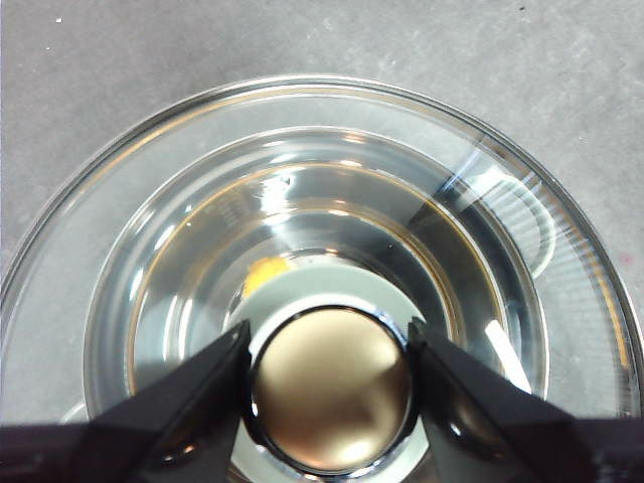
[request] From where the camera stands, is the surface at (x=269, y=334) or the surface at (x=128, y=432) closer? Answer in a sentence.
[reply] For the surface at (x=269, y=334) versus the surface at (x=128, y=432), closer to the camera is the surface at (x=128, y=432).
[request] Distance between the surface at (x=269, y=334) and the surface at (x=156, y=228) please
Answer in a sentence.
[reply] As the crow flies, the surface at (x=269, y=334) to the surface at (x=156, y=228) is 9.9 centimeters.
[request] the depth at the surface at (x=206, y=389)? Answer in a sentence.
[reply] Seen from the camera, the surface at (x=206, y=389) lies at a depth of 9.0 centimeters.
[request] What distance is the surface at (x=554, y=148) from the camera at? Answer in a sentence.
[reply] In camera coordinates, the surface at (x=554, y=148) has a depth of 42.4 centimeters.
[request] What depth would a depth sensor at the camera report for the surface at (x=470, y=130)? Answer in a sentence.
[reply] The distance from the camera to the surface at (x=470, y=130) is 18.5 centimeters.
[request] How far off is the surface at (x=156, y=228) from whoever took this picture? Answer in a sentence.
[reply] Looking through the camera, the surface at (x=156, y=228) is about 18.4 centimeters away.
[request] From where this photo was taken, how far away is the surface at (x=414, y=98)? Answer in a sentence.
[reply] The depth of the surface at (x=414, y=98) is 18.3 centimeters.
